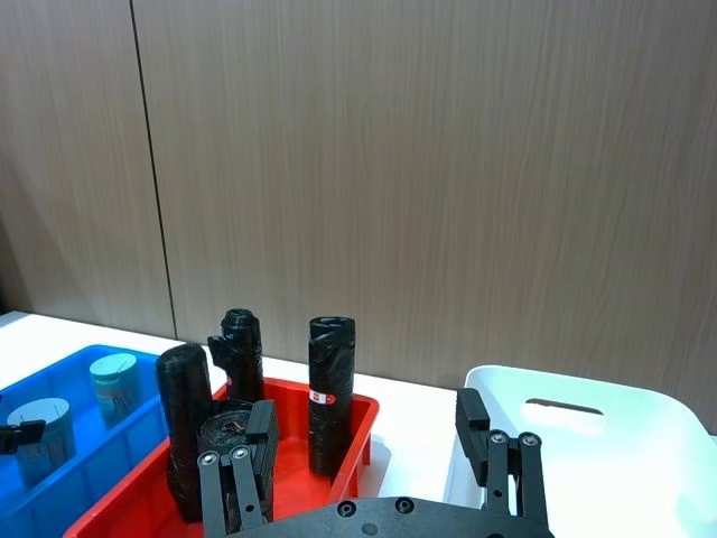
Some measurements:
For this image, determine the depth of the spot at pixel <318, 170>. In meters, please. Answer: 0.58
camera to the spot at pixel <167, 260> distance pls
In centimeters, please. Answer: 71
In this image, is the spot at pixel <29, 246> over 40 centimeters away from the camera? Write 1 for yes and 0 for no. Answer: 1
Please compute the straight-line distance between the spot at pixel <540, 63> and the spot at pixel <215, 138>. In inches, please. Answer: 17
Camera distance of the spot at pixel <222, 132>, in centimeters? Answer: 61
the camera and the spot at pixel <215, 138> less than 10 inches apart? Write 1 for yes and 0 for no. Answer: 0
